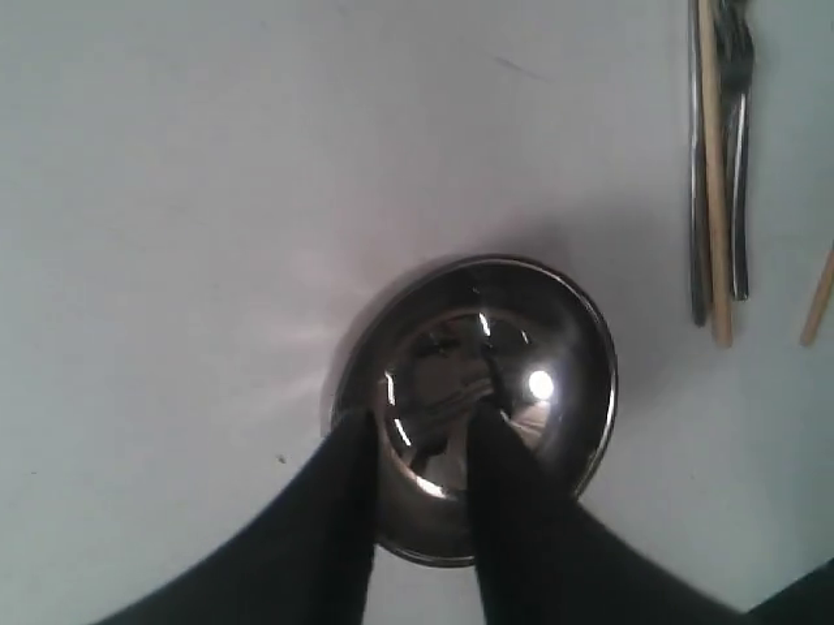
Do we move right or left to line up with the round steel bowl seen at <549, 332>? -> right
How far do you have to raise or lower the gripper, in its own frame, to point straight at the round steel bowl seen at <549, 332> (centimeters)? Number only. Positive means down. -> 4.5
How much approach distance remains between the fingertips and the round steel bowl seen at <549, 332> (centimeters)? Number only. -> 15.0
